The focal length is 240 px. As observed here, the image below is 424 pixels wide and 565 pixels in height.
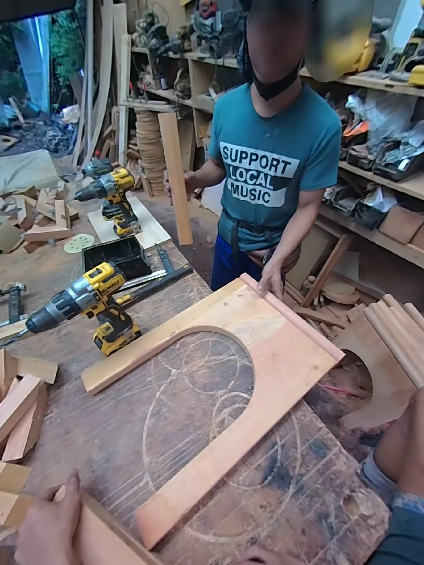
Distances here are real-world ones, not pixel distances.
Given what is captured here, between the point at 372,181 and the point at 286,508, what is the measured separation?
1.195 metres

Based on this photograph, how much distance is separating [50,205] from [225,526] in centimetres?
126.0

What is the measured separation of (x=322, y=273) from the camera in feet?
4.995

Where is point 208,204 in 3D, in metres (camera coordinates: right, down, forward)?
(-0.038, -0.833, 2.546)

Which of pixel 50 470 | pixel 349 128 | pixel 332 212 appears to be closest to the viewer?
pixel 50 470

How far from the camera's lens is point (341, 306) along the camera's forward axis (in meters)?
1.565

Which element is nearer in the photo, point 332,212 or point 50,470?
point 50,470

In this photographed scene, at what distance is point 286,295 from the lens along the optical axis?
171.8 cm

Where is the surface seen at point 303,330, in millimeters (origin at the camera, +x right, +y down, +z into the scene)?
(253, 132, 656)

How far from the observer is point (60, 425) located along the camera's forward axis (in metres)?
0.550

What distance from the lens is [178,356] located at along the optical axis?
2.152 feet

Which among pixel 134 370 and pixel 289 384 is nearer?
pixel 289 384

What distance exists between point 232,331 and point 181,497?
1.197ft

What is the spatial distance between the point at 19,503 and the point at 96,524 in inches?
7.05

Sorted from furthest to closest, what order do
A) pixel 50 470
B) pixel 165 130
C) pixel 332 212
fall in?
pixel 332 212 → pixel 165 130 → pixel 50 470

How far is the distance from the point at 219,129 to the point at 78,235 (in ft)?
2.332

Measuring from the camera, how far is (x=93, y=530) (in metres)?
0.389

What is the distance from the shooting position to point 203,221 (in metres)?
2.484

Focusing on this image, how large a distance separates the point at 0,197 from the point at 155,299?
108.6 centimetres

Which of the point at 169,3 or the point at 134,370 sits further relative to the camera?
the point at 169,3

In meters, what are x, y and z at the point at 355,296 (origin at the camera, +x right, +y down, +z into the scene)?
(0.941, 0.092, 1.558)

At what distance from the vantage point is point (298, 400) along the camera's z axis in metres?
0.541

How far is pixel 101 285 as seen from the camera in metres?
0.519
